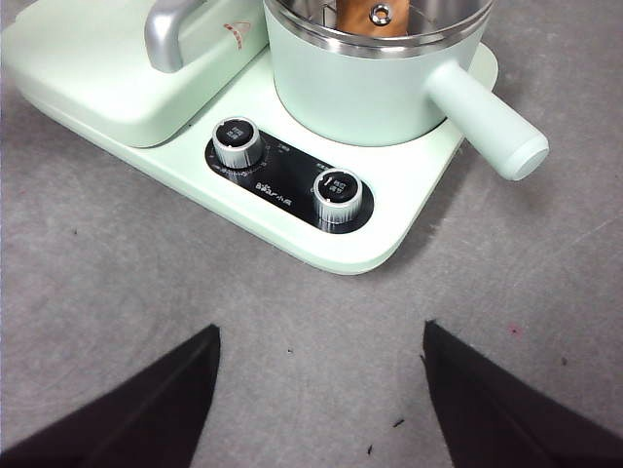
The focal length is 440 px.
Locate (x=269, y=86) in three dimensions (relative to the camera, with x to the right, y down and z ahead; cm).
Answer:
(-4.2, -12.1, 36.4)

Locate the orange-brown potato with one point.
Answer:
(355, 15)

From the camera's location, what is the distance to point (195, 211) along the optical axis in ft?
1.21

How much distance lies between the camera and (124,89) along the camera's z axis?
0.32 meters

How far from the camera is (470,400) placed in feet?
0.29

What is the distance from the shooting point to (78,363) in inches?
12.09

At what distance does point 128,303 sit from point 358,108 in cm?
22.0

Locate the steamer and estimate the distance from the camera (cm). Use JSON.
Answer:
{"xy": [360, 88], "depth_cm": 28.5}

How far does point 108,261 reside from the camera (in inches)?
13.61

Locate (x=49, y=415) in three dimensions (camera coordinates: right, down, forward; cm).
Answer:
(-17.8, 12.1, 29.0)

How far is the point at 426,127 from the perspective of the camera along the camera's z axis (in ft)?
1.08

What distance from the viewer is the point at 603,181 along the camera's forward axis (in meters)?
0.38

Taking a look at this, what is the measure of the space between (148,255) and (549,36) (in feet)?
1.53

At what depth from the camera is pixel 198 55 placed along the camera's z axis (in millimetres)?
330

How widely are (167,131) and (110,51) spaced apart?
78 mm

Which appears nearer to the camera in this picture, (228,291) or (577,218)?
(228,291)

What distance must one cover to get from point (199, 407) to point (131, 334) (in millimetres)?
238

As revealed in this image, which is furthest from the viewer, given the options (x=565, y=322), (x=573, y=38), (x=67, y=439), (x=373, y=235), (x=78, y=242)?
(x=573, y=38)
